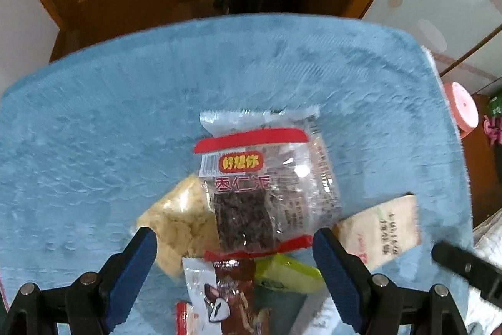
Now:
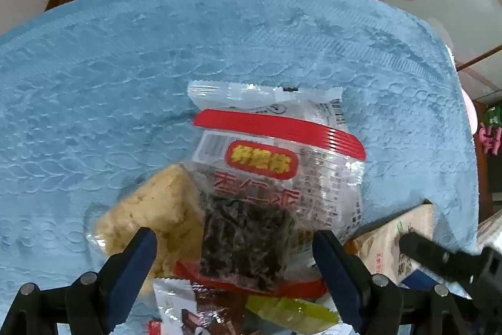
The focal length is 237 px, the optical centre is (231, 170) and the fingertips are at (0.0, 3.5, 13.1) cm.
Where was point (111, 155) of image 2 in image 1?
[144, 171]
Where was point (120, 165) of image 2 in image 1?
[151, 178]
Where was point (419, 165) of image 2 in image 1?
[399, 161]
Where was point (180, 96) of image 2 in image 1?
[194, 123]
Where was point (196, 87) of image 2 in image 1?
[205, 117]
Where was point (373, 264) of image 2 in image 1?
[355, 242]
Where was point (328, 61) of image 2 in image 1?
[309, 84]
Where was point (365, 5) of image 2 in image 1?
[341, 27]
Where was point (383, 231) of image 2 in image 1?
[361, 215]
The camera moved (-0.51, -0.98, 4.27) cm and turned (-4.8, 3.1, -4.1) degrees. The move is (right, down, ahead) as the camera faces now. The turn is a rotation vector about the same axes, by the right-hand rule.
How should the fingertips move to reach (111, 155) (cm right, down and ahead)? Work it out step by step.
Same point in image 1: (144, 171)
Lens distortion: too large to triangulate
Estimated depth ≈ 12.8 cm
Right of the camera ≈ -7.1 cm
Down from the camera ≈ -0.9 cm
Offset = (right, down, depth) − fingertips = (-7.1, -0.9, 12.8) − (0.0, 3.5, 13.1) = (-7.1, -4.4, -0.3) cm
Between the fingers? no
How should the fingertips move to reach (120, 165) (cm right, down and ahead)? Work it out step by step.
Same point in image 1: (151, 178)
Lens distortion: too large to triangulate
Estimated depth ≈ 12.8 cm
Right of the camera ≈ -6.5 cm
Down from the camera ≈ -0.3 cm
Offset = (right, down, depth) − fingertips = (-6.5, -0.3, 12.8) − (0.0, 3.5, 13.1) = (-6.5, -3.8, -0.3) cm
Between the fingers? no
